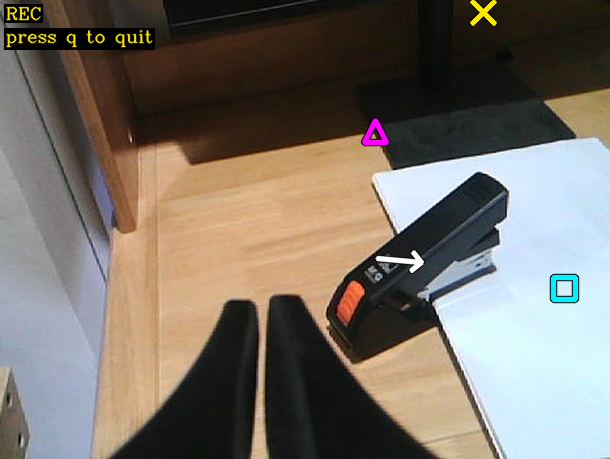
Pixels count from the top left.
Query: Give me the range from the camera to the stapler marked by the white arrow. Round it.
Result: 0.44m.
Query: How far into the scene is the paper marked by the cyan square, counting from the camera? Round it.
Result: 0.48m.
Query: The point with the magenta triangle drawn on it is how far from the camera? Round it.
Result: 0.67m.
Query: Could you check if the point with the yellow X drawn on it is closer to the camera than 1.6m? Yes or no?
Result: Yes.
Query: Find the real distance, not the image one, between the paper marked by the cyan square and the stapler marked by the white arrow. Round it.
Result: 0.12m.
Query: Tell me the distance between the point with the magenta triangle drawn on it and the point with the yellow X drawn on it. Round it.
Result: 0.22m.
